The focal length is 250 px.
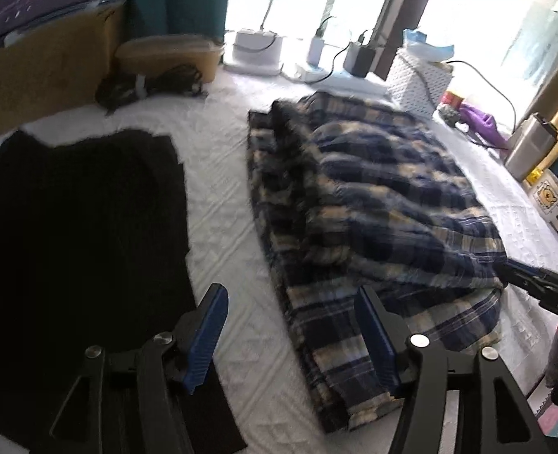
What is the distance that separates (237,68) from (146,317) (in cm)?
40.8

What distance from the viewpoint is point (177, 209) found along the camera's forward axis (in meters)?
0.179

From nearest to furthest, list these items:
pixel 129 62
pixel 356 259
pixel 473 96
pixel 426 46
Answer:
pixel 356 259, pixel 129 62, pixel 426 46, pixel 473 96

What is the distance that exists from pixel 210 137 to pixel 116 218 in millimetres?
135

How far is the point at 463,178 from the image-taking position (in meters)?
0.243

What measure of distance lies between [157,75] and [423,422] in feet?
1.294

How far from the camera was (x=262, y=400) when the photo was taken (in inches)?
4.82

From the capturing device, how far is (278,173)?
22.1cm

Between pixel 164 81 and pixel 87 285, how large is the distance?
0.274 m

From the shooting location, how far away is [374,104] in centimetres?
23.8

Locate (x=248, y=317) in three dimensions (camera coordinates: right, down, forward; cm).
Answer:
(-2.0, 5.6, 15.2)

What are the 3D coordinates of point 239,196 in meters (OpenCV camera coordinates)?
(-0.033, -0.025, 0.208)

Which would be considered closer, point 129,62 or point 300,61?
point 129,62

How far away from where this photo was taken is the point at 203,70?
304 mm

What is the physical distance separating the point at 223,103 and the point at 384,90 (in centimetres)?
34.3

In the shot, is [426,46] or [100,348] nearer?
[100,348]

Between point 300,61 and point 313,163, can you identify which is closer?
point 313,163

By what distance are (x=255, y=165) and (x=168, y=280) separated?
12.4 centimetres

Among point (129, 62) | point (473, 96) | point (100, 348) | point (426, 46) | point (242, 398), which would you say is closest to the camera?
point (100, 348)

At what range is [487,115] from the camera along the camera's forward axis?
1.359 feet

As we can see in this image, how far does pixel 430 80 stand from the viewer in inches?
14.12

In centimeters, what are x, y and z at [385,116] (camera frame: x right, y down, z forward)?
(11.6, -12.2, 24.4)

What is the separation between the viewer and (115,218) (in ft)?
0.512
